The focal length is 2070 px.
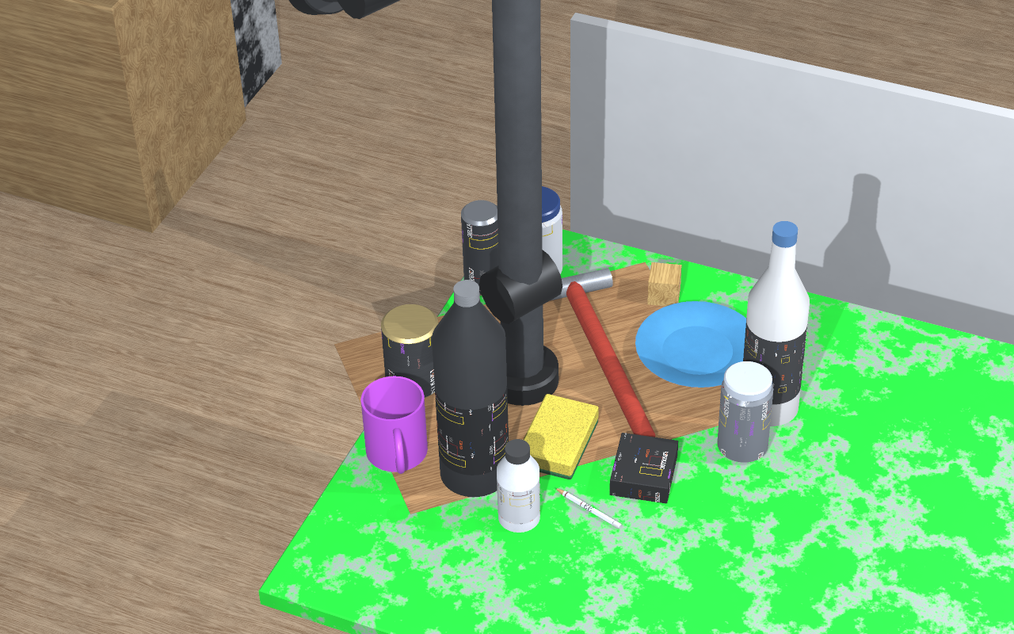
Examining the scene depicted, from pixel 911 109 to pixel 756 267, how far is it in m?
0.420

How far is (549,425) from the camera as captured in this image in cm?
263.5

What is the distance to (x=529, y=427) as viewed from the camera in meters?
2.635

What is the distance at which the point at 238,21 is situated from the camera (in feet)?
13.438

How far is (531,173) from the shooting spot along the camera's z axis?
2.463 m

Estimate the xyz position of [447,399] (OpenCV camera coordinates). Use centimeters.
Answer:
(-7.2, 9.8, 248.2)

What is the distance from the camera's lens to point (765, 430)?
8.495 ft

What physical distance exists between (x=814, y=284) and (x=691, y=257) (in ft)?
0.662

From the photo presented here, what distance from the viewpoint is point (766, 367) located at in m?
2.597

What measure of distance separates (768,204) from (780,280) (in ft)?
2.148

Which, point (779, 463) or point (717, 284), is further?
point (717, 284)

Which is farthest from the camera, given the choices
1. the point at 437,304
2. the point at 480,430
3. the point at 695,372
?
the point at 437,304

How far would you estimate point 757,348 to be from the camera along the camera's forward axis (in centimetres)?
258.5

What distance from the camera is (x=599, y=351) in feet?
8.995

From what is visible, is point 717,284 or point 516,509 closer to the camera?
point 516,509

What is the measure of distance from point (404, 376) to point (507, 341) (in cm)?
14.3

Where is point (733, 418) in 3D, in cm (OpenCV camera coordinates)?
(28.1, 12.6, 256.6)
